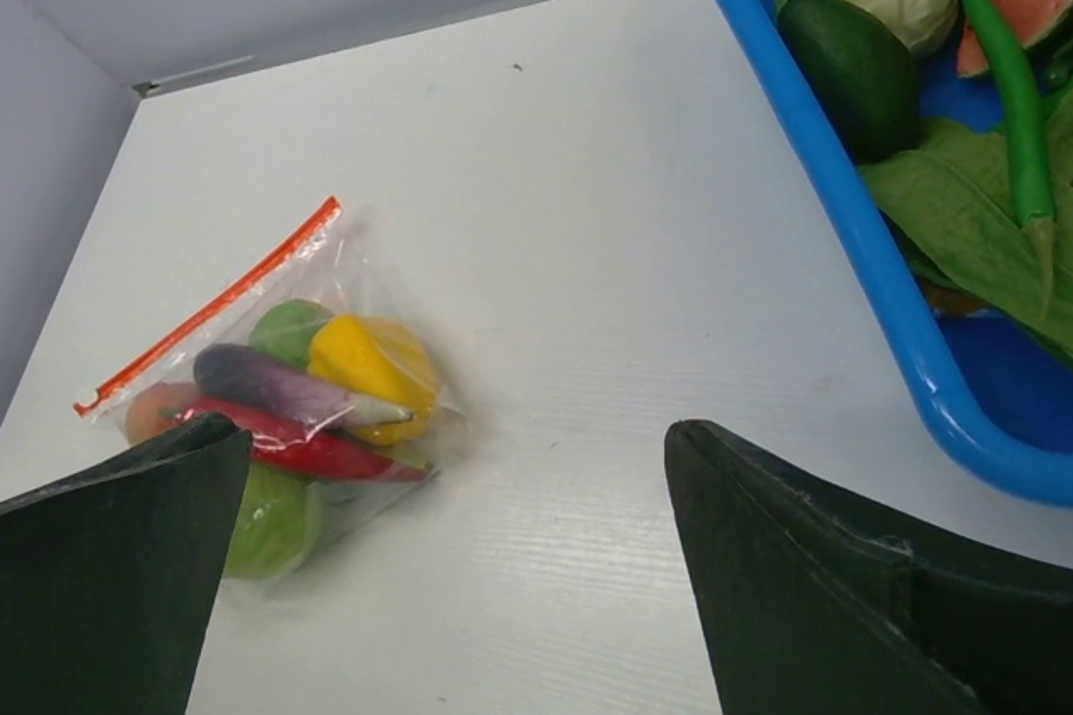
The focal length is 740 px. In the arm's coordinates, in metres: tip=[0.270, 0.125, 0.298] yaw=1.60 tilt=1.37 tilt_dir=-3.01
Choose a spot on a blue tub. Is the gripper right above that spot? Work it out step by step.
Blue tub: pixel (1021, 448)
Spot straight below the gripper: (720, 601)
Error right in the picture: about 0.127 m
Error up in the picture: about 0.027 m
Picture right, in the arm's axes = (cos(yaw), sin(yaw)) = (cos(1.60), sin(1.60)) = (-0.029, 1.000)
Picture up, in the arm's axes = (-sin(yaw), cos(yaw)) = (-1.000, -0.029)
Move = error right * picture right + error up * picture up = 0.127 * (-0.029, 1.000) + 0.027 * (-1.000, -0.029) = (-0.031, 0.126) m
New position = tip + move = (0.270, 0.125) + (-0.031, 0.126) = (0.239, 0.251) m
Distance to move = sqrt((-0.031)^2 + 0.126^2) = 0.130 m
Lined up (within 0.02 m)? 0.130 >= 0.02, so no
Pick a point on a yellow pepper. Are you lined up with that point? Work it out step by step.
Yellow pepper: pixel (368, 358)
Spot straight below the gripper: (720, 601)
Error right in the picture: about -0.184 m
Error up in the picture: about 0.150 m
Picture right, in the arm's axes = (cos(yaw), sin(yaw)) = (cos(1.60), sin(1.60)) = (-0.029, 1.000)
Picture up, in the arm's axes = (-sin(yaw), cos(yaw)) = (-1.000, -0.029)
Move = error right * picture right + error up * picture up = -0.184 * (-0.029, 1.000) + 0.150 * (-1.000, -0.029) = (-0.145, -0.188) m
New position = tip + move = (0.270, 0.125) + (-0.145, -0.188) = (0.125, -0.063) m
Distance to move = sqrt((-0.145)^2 + (-0.188)^2) = 0.237 m
Lined up (within 0.02 m)? 0.237 >= 0.02, so no
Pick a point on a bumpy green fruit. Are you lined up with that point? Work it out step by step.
Bumpy green fruit: pixel (278, 520)
Spot straight below the gripper: (720, 601)
Error right in the picture: about -0.251 m
Error up in the picture: about 0.056 m
Picture right, in the arm's axes = (cos(yaw), sin(yaw)) = (cos(1.60), sin(1.60)) = (-0.029, 1.000)
Picture up, in the arm's axes = (-sin(yaw), cos(yaw)) = (-1.000, -0.029)
Move = error right * picture right + error up * picture up = -0.251 * (-0.029, 1.000) + 0.056 * (-1.000, -0.029) = (-0.049, -0.253) m
New position = tip + move = (0.270, 0.125) + (-0.049, -0.253) = (0.221, -0.128) m
Distance to move = sqrt((-0.049)^2 + (-0.253)^2) = 0.258 m
Lined up (within 0.02 m)? 0.258 >= 0.02, so no
